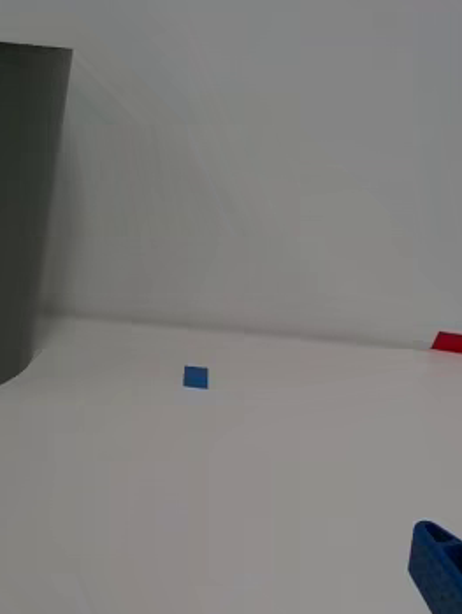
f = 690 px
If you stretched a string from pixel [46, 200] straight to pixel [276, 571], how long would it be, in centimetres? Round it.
approximately 29 cm
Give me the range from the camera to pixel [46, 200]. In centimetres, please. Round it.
approximately 47 cm
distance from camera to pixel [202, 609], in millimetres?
approximately 304 mm
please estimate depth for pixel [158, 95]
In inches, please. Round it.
approximately 22 in
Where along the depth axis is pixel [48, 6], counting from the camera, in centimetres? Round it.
approximately 53 cm
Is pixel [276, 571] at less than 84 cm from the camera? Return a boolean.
true
